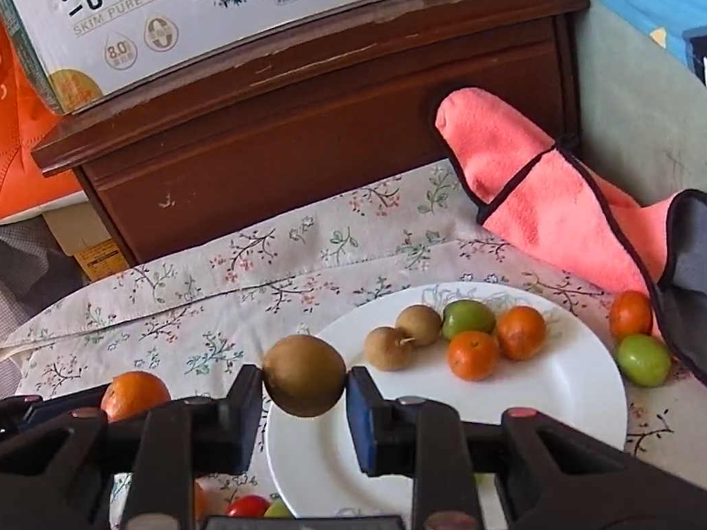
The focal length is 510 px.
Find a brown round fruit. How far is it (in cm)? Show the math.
Pixel: (302, 367)
Edges: (275, 403), (332, 347)
Size in pixels = √((332 − 275)² + (403 − 347)²) = 80 px
Actual size ≈ 2.2 cm
Distance from the camera = focal length × actual size / size in pixels = 510 × 2.2 / 80 = 14.0 cm
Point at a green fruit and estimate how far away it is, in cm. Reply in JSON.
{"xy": [642, 358], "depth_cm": 23.6}
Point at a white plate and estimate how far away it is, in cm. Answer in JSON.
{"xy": [574, 383], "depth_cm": 25.4}
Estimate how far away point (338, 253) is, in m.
0.426
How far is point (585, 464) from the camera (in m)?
0.070
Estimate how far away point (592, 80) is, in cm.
36.8
